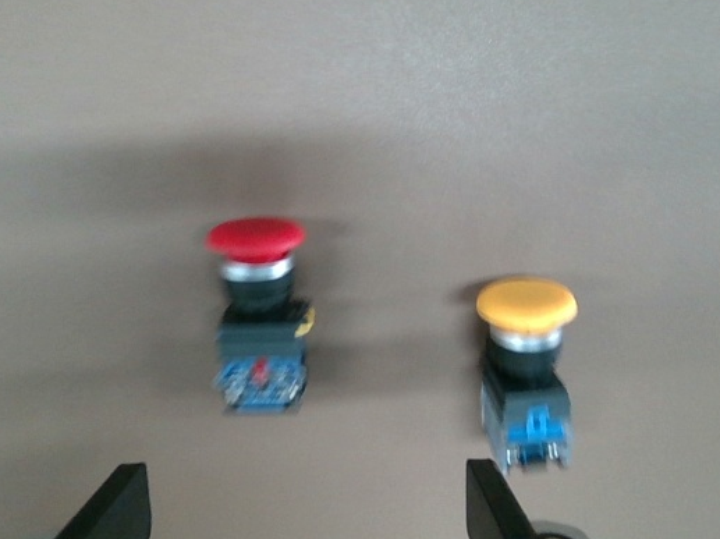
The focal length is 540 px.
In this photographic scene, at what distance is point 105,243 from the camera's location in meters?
0.230

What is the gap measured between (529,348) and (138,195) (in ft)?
0.570

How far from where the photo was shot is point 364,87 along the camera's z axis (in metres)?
0.219

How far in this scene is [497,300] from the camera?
0.223m

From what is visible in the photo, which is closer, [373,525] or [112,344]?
[112,344]

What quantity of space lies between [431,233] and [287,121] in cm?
7.7

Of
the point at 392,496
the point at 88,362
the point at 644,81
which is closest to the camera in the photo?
the point at 644,81

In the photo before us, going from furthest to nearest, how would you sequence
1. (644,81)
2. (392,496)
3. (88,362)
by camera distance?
(392,496), (88,362), (644,81)

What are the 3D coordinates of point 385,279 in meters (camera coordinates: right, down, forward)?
(0.011, 0.004, 0.241)

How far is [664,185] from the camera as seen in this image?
0.236 m

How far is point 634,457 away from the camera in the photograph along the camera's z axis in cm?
27.2

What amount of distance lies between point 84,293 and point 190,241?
0.054m

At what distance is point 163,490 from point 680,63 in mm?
303

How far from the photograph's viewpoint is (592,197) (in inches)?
9.27

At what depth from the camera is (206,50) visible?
21.2 centimetres

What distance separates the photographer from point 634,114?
227 millimetres

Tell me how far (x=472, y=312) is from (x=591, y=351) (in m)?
0.061

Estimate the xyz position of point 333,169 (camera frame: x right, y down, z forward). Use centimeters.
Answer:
(-1.1, -4.2, 22.7)

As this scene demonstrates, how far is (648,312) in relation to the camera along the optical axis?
251mm

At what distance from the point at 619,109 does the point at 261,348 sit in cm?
17.8

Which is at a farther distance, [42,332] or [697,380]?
[697,380]

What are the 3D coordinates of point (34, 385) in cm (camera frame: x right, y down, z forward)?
(-15.3, 5.4, 24.6)
